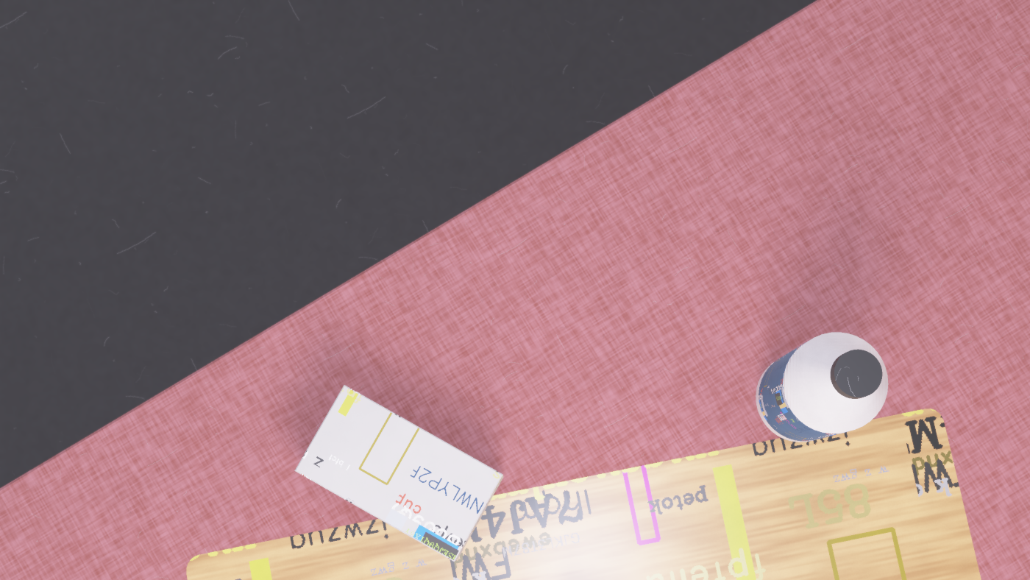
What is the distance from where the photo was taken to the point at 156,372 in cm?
216.1

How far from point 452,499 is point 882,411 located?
1.094ft

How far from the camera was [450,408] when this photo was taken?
1206 millimetres

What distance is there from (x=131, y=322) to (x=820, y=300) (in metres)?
1.211

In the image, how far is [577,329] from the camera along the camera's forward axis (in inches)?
47.82

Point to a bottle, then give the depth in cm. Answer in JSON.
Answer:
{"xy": [822, 388], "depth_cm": 103.2}

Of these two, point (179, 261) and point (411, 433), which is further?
point (179, 261)

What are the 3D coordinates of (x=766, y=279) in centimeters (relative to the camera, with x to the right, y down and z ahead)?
(19.0, -0.8, 122.0)

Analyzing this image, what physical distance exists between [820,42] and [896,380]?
0.267 meters

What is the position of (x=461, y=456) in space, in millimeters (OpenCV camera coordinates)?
(-37, 116, 1127)

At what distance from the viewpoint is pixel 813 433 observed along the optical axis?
1105 mm

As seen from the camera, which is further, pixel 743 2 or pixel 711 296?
pixel 743 2

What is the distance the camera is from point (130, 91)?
221.5 cm

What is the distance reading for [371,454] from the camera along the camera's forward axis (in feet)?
3.699

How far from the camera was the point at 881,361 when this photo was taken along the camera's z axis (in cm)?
106.2

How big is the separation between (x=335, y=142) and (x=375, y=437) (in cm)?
112.9

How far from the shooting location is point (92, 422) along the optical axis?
2.152 meters

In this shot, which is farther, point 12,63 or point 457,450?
point 12,63
